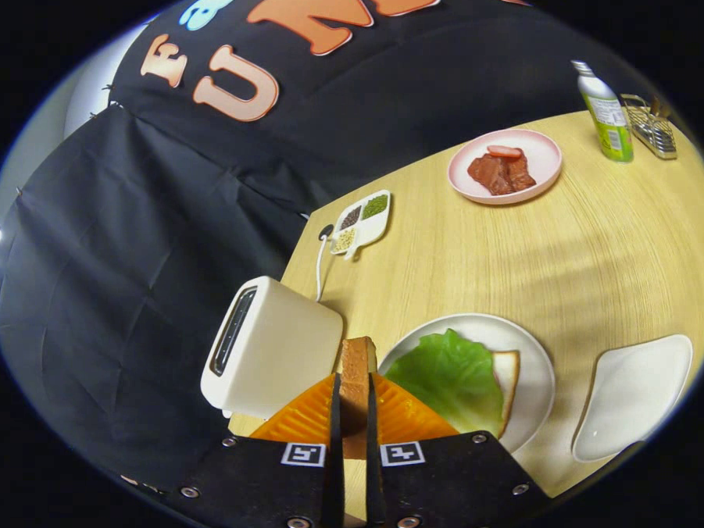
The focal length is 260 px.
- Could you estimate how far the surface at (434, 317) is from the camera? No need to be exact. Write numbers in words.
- Thirty-one centimetres.
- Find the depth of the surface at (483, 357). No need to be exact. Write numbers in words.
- Twenty-one centimetres.
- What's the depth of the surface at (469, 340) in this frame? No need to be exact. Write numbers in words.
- Twenty-three centimetres.
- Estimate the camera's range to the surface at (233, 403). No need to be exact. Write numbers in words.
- Twenty-four centimetres.
